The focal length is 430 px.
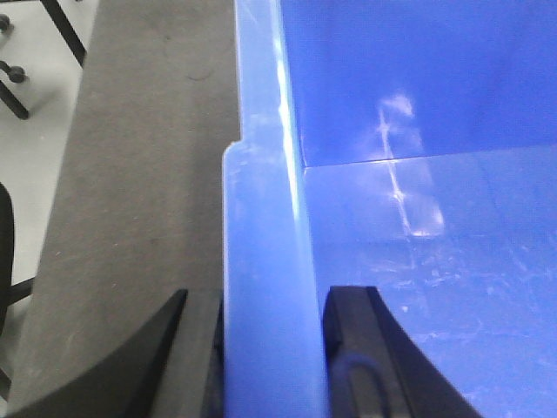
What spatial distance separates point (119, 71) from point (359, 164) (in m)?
0.418

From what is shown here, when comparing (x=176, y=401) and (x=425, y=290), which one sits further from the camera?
(x=425, y=290)

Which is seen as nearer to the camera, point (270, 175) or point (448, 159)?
point (270, 175)

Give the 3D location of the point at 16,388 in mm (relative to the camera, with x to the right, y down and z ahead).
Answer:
(-227, 180, 390)

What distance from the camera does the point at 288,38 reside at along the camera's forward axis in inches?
8.65

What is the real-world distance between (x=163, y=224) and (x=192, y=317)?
38.8cm

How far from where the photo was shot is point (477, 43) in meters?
0.235

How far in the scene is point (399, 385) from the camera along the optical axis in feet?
0.232

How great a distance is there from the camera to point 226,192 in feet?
0.364

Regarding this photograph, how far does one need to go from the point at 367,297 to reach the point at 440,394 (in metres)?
0.029

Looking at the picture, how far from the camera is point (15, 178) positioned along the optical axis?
5.528 ft

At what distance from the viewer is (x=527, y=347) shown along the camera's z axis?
0.253 meters

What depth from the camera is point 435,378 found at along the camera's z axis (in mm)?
72

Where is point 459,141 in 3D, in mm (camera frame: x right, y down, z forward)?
(136, -34, 308)

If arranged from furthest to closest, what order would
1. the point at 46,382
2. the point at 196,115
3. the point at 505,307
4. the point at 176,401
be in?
the point at 196,115 → the point at 46,382 → the point at 505,307 → the point at 176,401

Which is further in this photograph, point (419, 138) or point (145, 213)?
point (145, 213)

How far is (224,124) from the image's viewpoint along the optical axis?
513 millimetres

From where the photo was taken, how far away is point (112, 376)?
2.80 inches

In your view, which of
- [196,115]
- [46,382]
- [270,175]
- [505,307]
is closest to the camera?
[270,175]

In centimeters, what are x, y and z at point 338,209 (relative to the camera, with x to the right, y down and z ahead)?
(5.0, 1.4, 30.6)

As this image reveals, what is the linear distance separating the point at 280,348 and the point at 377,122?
225mm

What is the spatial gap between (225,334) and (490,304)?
23.4 centimetres

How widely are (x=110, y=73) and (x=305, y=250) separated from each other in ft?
1.904
